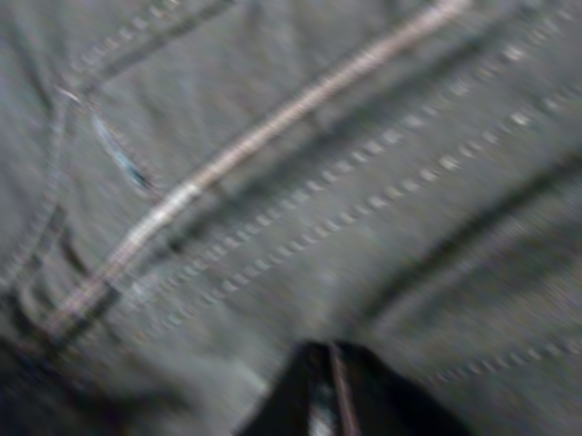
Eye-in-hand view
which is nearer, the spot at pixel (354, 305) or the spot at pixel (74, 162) The spot at pixel (354, 305).
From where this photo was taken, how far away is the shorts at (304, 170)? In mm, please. 91 mm.
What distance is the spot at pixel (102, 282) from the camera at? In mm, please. 124 mm.
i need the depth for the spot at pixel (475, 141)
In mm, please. 73 mm.
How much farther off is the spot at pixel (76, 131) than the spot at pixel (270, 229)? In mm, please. 27 mm.
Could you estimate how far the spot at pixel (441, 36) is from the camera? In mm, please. 71 mm.
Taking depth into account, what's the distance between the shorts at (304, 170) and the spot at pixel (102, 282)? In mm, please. 75 mm.
